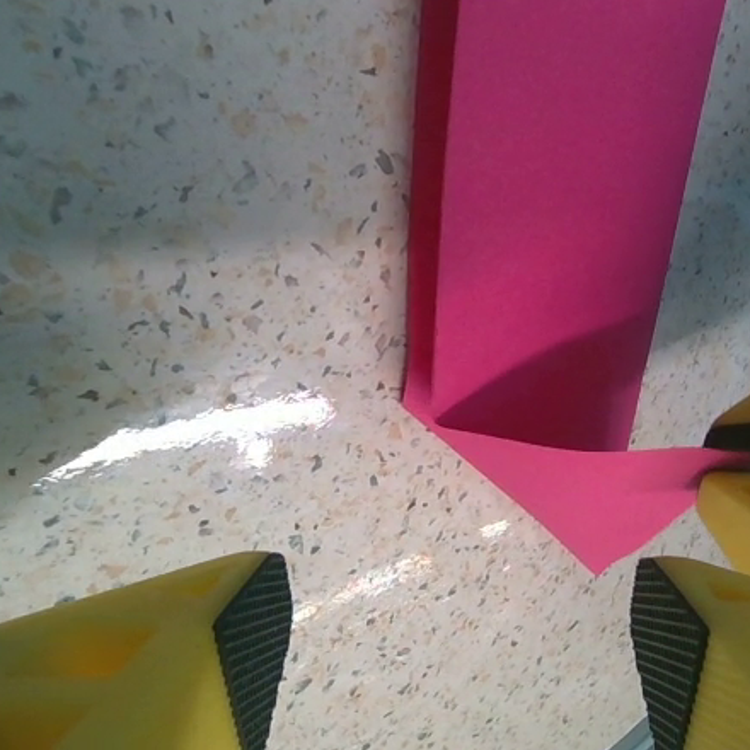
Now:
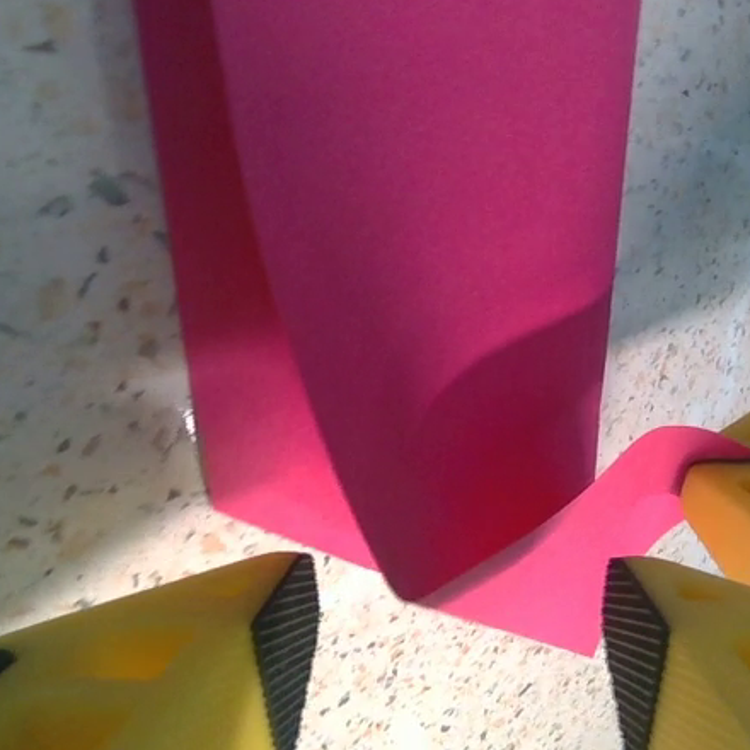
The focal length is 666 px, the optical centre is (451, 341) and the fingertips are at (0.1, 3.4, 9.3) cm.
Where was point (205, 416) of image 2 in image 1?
[408, 331]
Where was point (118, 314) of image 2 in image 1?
[374, 248]
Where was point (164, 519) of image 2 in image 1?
[372, 404]
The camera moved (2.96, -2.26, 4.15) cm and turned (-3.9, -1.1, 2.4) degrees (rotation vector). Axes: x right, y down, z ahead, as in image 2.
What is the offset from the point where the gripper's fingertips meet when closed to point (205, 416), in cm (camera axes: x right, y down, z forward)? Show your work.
In image 1: (408, 331)
Lens distortion: small
Corrected for the turn = (408, 331) rotated by (3.9, 1.1, -2.4) degrees = (419, 287)
Shift in x = 419 - 205 = 214 px
Pixels from centre = 419 - 451 = -32 px
Depth = (focal length * move right - pixels from centre * move ahead) / shift = (666 * 2.96 - (-32) * 4.15) / 214 = (1971.36 - (-132.8)) / 214 = 2104.16 / 214 = 9.8 cm
Right of the camera = (x - centre x) * depth / focal length = (205 - 451) * 9.8 / 666 = -3.6 cm
Down from the camera = (y - centre y) * depth / focal length = (416 - 341) * 9.8 / 666 = 1.1 cm
Offset = (right, down, depth) - fingertips = (-3.6, 1.1, 9.8) - (0.1, 3.4, 9.3) = (-3.7, -2.3, 0.5) cm
Between the fingers? no
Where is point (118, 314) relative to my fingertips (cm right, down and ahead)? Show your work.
In image 1: (374, 248)
Lens distortion: small
Corrected for the turn = (374, 248) rotated by (3.9, 1.1, -2.4) degrees = (381, 205)
Shift in x = 381 - 118 = 263 px
Pixels from centre = 381 - 451 = -70 px
Depth = (focal length * move right - pixels from centre * move ahead) / shift = (666 * 2.96 - (-70) * 4.15) / 263 = (1971.36 - (-290.5)) / 263 = 2261.86 / 263 = 8.6 cm
Right of the camera = (x - centre x) * depth / focal length = (118 - 451) * 8.6 / 666 = -4.3 cm
Down from the camera = (y - centre y) * depth / focal length = (314 - 341) * 8.6 / 666 = -0.3 cm
Offset = (right, down, depth) - fingertips = (-4.3, -0.3, 8.6) - (0.1, 3.4, 9.3) = (-4.4, -3.7, -0.7) cm
Between the fingers? no
